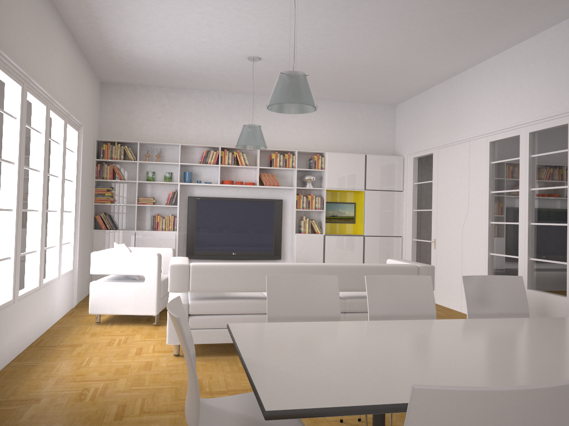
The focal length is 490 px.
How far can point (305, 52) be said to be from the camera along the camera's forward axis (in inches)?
259

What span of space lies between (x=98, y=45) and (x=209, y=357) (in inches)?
173

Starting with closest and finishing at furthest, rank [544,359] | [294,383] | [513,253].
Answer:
[294,383] < [544,359] < [513,253]

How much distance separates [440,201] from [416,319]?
4834 mm

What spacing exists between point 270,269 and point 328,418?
5.50 feet

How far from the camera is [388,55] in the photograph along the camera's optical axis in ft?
21.6

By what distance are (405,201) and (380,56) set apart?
3146 millimetres

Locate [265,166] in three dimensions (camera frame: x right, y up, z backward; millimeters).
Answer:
(-333, 655, -8813)

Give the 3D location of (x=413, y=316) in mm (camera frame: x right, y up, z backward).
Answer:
(850, -750, -3242)

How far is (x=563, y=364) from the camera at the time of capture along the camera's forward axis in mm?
2028

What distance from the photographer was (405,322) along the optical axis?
2775mm

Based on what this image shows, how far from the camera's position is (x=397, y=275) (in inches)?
131

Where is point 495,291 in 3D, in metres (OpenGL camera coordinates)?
(1.47, -0.62, -3.43)

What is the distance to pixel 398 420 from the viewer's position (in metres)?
3.19

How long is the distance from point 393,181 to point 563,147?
3.81m

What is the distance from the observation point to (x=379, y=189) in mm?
8933

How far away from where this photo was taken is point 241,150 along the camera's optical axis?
8715 mm

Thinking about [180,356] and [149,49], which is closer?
[180,356]

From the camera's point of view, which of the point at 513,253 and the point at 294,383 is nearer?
the point at 294,383

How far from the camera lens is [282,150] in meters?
8.65

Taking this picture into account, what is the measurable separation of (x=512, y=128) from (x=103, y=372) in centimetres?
528

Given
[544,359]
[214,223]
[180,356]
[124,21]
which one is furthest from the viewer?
[214,223]

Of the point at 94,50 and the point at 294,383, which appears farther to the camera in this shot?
the point at 94,50
